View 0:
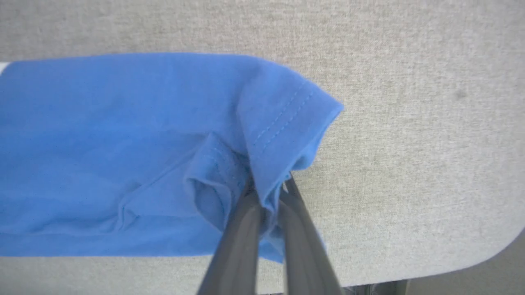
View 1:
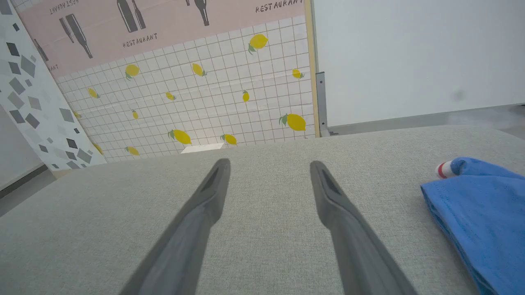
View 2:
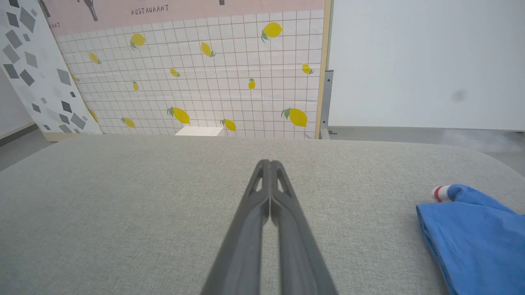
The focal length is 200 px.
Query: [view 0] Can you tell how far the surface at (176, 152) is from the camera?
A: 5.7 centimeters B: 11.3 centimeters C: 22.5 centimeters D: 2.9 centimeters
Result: B
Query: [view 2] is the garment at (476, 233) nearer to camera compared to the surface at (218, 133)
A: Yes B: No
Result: A
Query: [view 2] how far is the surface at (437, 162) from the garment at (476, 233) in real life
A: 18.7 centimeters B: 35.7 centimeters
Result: A
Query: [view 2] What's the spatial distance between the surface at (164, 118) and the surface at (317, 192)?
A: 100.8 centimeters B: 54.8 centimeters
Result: A
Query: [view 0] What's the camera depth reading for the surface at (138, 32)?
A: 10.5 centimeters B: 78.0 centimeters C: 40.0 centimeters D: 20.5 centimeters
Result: A
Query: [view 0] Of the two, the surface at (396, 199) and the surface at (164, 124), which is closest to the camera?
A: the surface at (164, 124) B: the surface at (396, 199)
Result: A
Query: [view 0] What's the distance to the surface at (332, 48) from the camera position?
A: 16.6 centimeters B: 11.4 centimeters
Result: B
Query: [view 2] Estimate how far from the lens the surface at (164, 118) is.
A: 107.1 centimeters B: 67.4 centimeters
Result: A
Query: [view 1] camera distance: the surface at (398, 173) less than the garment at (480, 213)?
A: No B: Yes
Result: A
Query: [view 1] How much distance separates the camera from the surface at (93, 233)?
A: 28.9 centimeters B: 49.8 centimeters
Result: A
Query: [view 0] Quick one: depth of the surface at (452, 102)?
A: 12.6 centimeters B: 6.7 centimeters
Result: A
